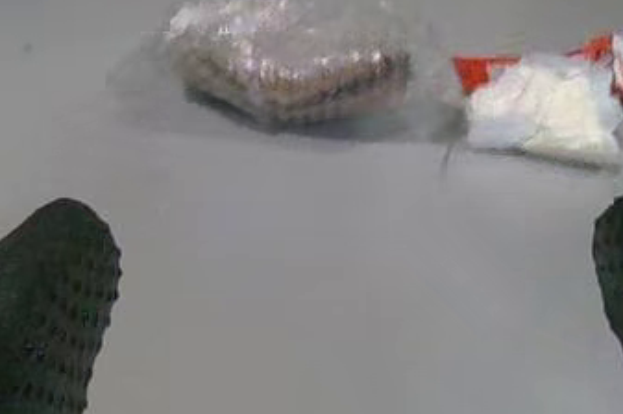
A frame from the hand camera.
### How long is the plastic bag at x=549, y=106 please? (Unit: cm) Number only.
6.5

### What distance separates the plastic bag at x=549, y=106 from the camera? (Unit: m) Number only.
0.315

